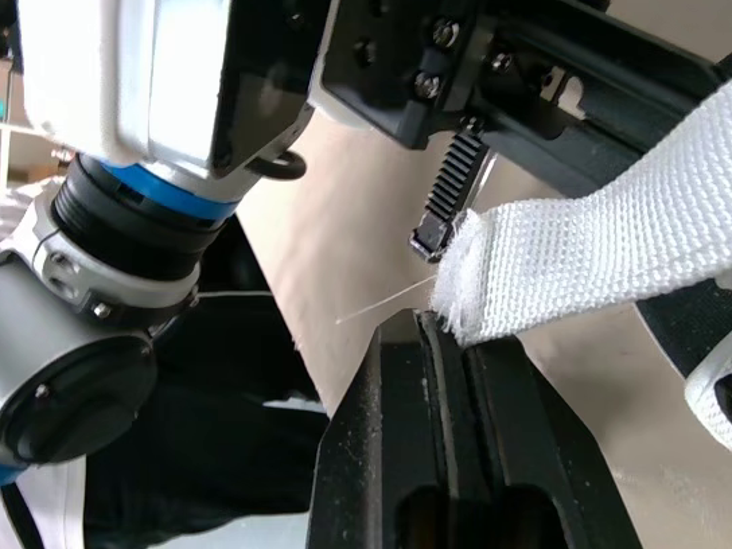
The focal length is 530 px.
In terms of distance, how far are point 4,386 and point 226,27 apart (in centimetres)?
17.0

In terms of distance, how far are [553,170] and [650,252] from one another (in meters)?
0.039

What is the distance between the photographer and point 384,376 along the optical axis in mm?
67

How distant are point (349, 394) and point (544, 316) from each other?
2.7 centimetres

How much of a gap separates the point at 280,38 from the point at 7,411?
0.557ft

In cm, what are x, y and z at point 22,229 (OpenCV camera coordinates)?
(-12.1, -1.6, 19.2)

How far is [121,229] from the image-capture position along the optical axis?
178mm

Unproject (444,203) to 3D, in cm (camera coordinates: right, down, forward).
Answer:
(2.1, -1.9, 14.1)

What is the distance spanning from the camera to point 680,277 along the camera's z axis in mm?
57

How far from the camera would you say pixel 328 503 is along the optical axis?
0.057 metres

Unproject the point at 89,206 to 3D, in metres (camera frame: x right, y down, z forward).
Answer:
(-0.089, -0.022, 0.176)

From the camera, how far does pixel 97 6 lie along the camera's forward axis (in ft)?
0.223

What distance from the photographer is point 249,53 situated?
73 mm

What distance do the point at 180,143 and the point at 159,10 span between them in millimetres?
17

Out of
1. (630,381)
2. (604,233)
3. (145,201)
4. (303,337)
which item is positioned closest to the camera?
(604,233)

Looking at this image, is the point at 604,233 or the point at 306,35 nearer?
the point at 604,233

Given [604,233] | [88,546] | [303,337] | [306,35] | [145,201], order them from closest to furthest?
[604,233], [306,35], [145,201], [303,337], [88,546]

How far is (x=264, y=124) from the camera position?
3.39 inches

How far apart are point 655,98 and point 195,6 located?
68 millimetres

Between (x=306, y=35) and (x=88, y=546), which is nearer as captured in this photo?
(x=306, y=35)

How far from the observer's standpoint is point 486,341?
0.239ft

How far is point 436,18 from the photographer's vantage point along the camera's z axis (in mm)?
85

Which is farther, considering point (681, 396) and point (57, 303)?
point (57, 303)
